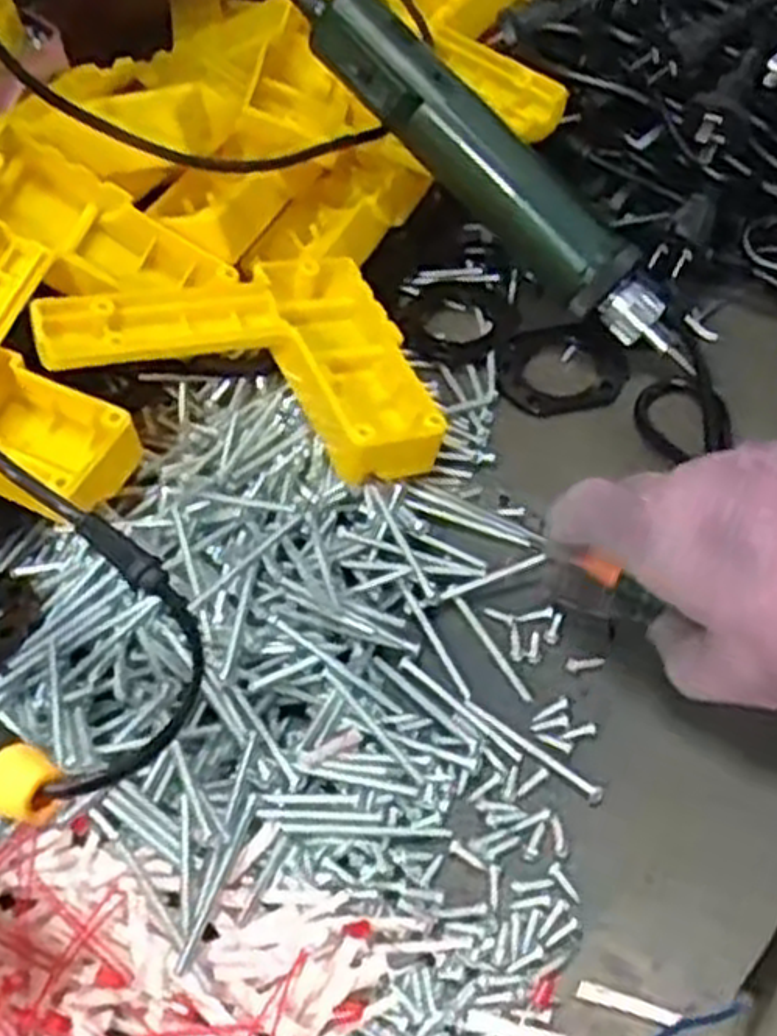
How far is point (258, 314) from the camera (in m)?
0.439
